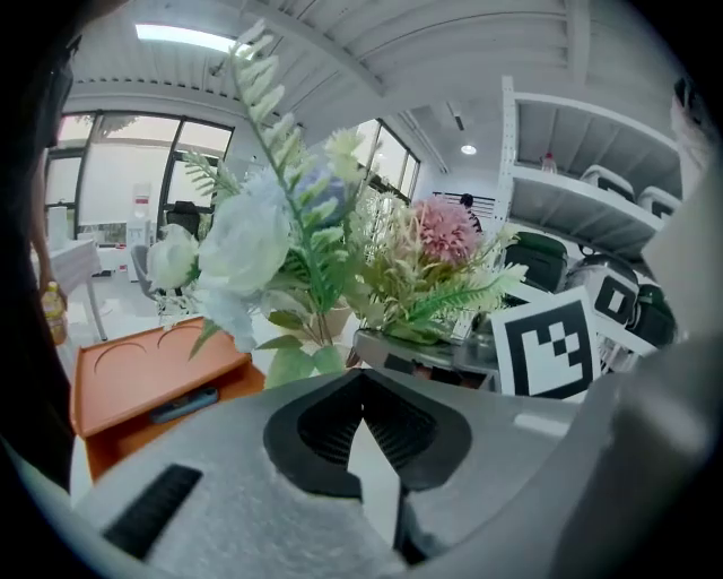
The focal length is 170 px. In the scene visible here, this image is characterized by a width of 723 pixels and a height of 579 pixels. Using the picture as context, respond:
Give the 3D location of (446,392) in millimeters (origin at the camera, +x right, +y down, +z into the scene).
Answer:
(40, 51, 69)

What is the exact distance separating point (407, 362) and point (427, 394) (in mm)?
51

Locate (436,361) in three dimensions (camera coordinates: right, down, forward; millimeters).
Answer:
(51, 52, 107)

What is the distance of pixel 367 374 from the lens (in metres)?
0.093

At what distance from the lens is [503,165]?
45.3cm

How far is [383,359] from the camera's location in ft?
0.448

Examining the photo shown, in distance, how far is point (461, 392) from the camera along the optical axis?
67 mm

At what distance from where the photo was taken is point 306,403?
6.4 cm

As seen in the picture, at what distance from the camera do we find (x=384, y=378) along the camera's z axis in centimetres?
8.8

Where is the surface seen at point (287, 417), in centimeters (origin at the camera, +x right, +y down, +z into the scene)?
(-2.9, 5.1, 5.3)

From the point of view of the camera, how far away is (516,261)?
0.582 metres

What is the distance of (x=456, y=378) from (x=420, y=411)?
57 millimetres

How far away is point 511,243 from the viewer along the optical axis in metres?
0.614

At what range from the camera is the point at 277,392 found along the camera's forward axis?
0.229ft

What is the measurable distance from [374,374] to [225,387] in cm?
27.2
